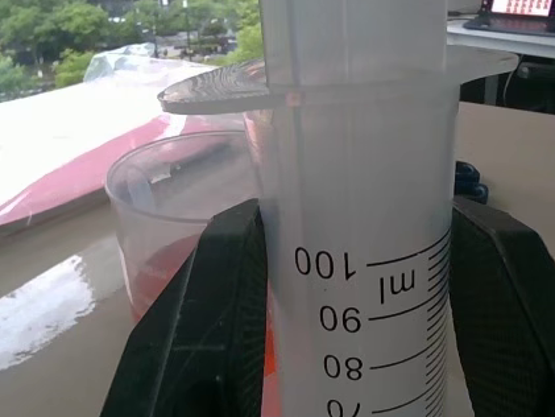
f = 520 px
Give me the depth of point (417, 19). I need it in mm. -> 76 millimetres
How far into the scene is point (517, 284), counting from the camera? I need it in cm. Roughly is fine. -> 7 centimetres
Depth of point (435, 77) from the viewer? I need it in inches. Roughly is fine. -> 3 inches
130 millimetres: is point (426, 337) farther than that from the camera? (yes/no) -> no
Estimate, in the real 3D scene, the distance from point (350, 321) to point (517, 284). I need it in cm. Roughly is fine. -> 3 centimetres
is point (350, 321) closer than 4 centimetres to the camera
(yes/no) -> no
